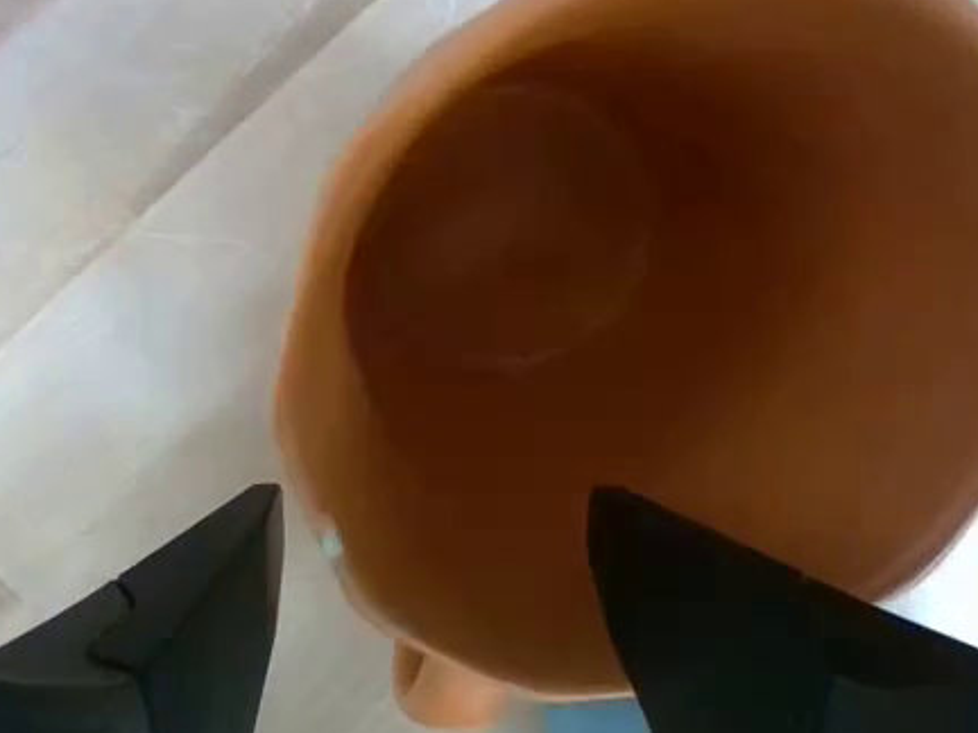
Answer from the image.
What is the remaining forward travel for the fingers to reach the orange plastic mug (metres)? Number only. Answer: 0.051
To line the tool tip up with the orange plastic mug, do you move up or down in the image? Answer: up
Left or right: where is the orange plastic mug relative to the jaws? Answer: right
